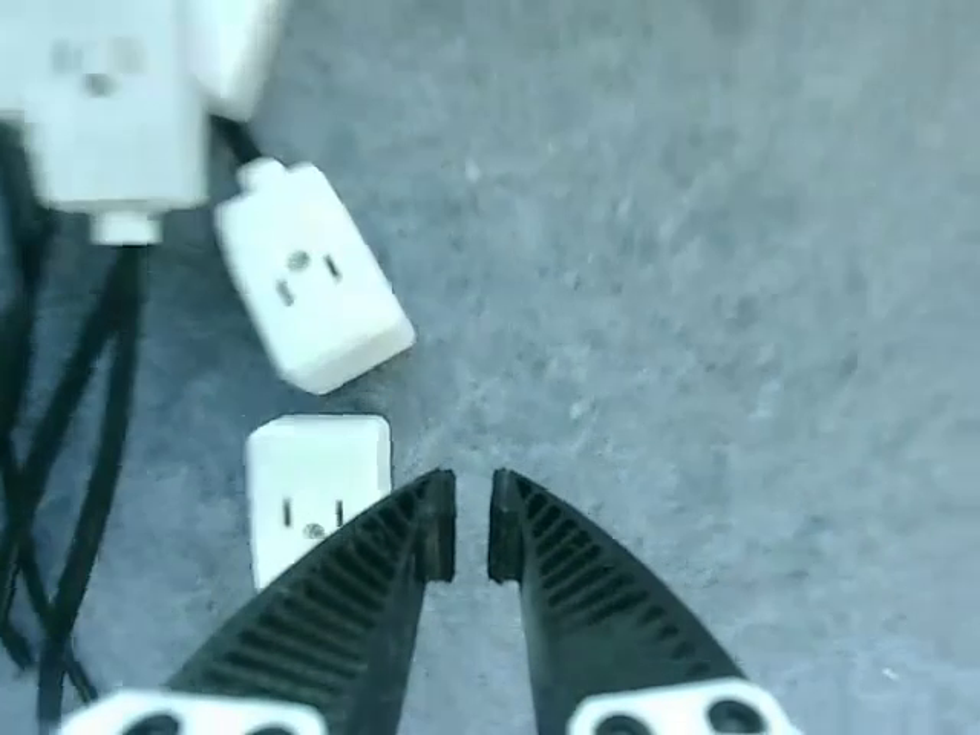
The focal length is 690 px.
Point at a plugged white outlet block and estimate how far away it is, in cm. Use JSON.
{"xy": [325, 310], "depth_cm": 16.6}
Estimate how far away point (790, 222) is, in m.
0.198
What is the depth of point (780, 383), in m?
0.193
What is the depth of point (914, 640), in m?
0.188
